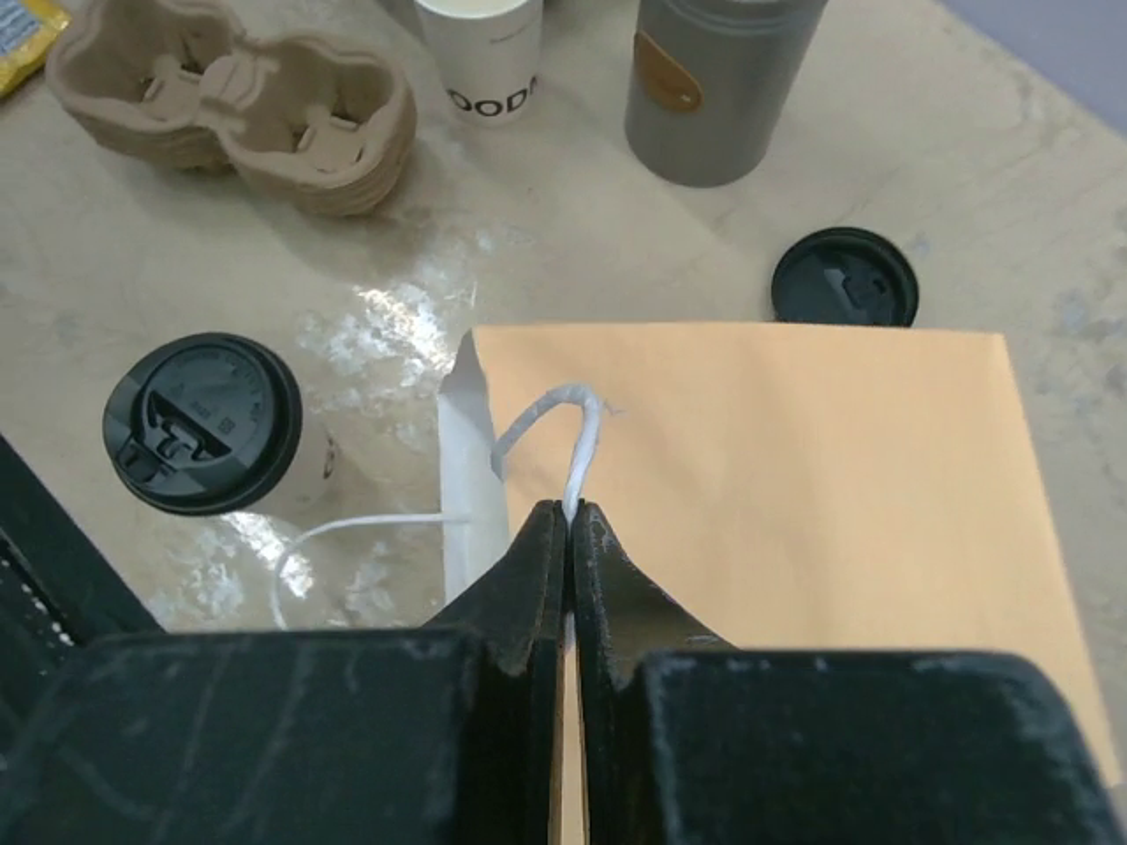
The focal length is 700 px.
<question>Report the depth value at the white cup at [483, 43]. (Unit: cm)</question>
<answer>40.7 centimeters.</answer>
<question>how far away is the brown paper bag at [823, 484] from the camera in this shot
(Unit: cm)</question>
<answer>28.1 centimeters.</answer>
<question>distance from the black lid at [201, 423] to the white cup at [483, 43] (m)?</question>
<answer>0.270 meters.</answer>
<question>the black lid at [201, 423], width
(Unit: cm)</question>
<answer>8.6 centimeters.</answer>
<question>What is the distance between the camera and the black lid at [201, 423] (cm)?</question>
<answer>31.8 centimeters.</answer>
